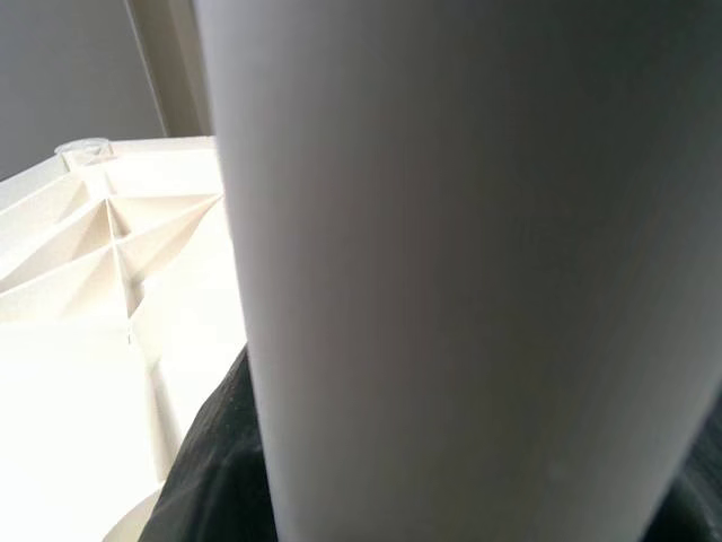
### how far away is the surface at (x=212, y=426) from the camera in this shot
[inches] Number only.
2.6

### I'd like the distance from the camera to the surface at (x=241, y=427). [inches] Number only.
2.6

### Please tell me the depth of the surface at (x=384, y=445) as seen from the camera. [inches] Number only.
2.4

